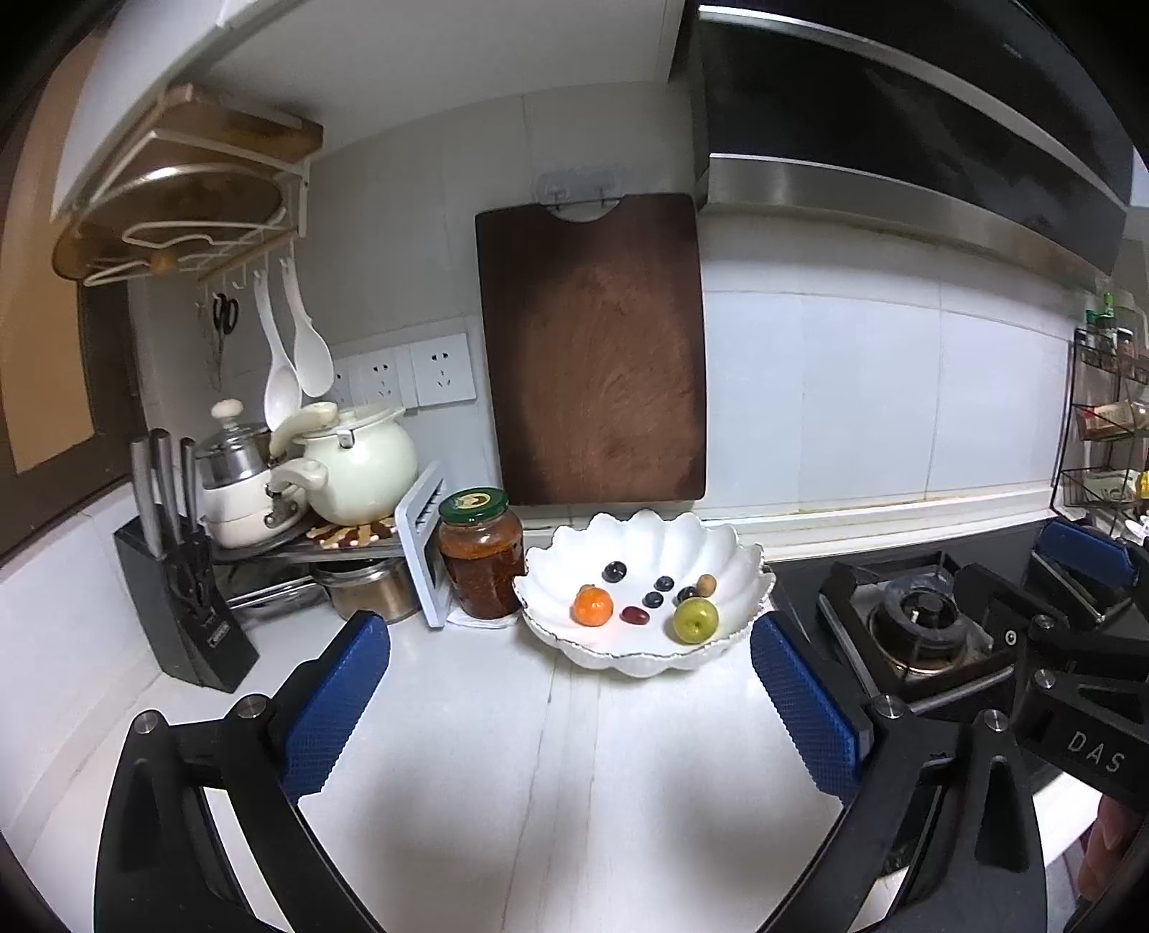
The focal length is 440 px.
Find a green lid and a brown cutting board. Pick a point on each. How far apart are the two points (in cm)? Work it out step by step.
Green lid: pixel (474, 506), depth ≈ 49.3 cm
Brown cutting board: pixel (595, 352), depth ≈ 51.6 cm
Difference across the image ≈ 23.2 cm
Depth difference = 51.6 − 49.3 = 2.3 cm
Distance = √(difference across the image² + depth difference²) = √(23.2² + 2.3²) = 23.3 cm
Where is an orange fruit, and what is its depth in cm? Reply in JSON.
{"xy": [592, 606], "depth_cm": 47.8}
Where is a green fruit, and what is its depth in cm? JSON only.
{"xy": [696, 620], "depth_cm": 42.2}
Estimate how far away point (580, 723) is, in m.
0.369
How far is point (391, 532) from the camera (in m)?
0.487
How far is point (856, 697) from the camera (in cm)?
6.8
